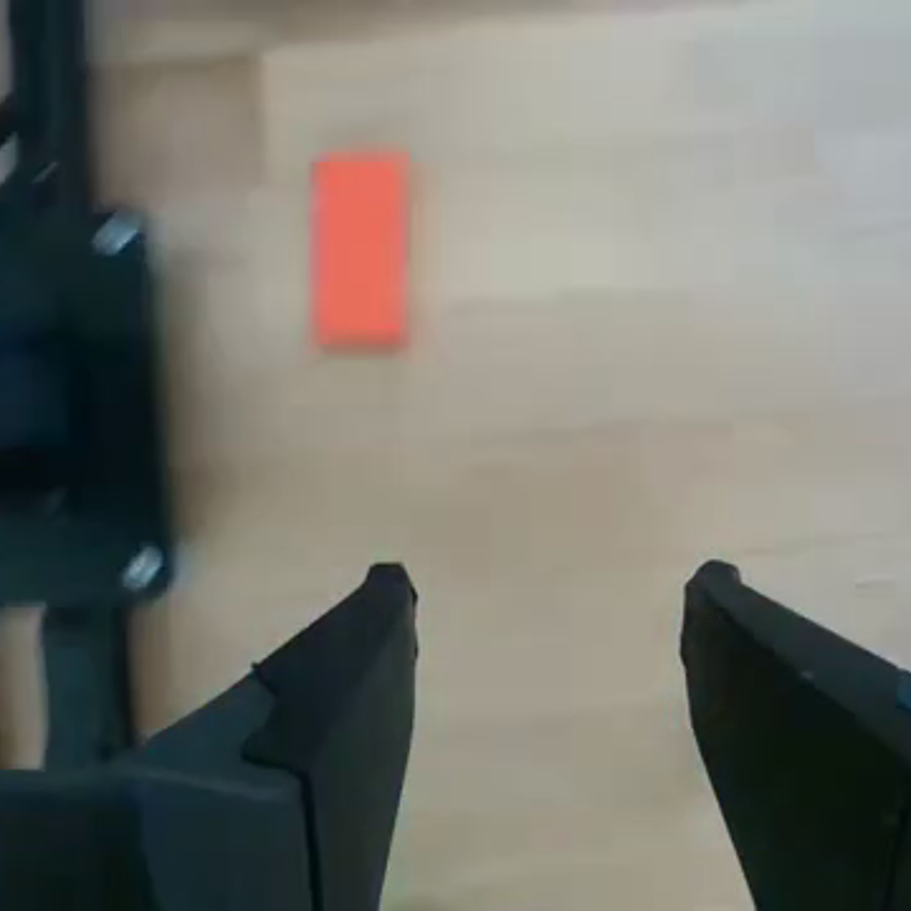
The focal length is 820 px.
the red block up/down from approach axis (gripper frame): 32mm up
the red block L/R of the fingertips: Left
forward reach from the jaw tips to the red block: 179mm
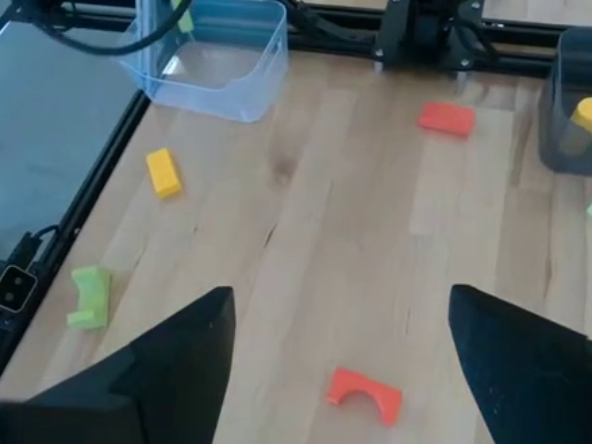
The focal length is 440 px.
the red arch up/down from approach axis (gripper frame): 203mm down
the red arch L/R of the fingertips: Right
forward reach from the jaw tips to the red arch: 219mm
